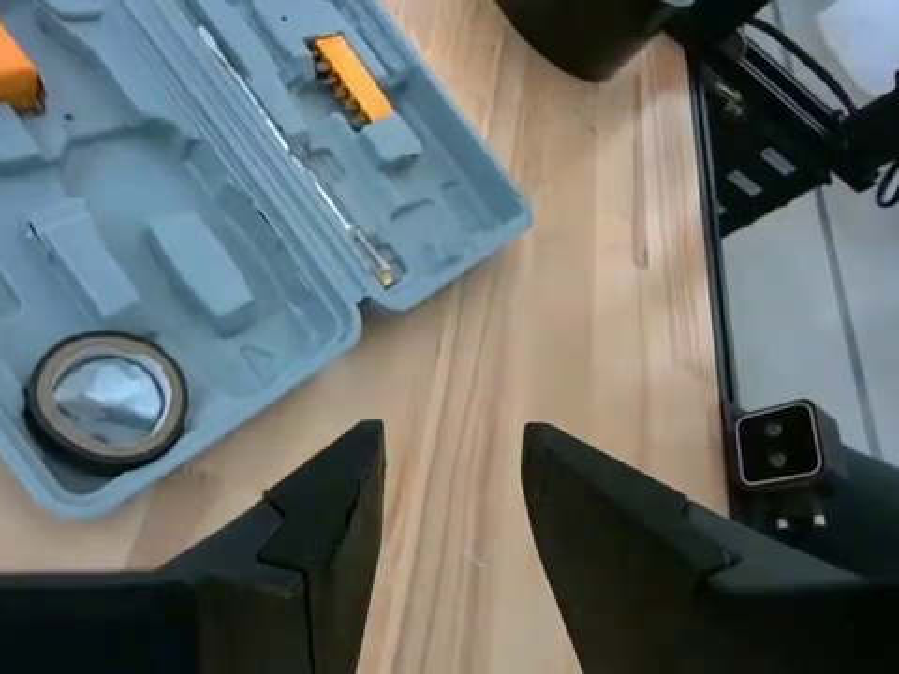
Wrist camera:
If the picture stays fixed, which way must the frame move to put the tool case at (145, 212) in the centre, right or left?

Left.

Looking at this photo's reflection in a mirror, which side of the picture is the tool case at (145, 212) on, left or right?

Right.

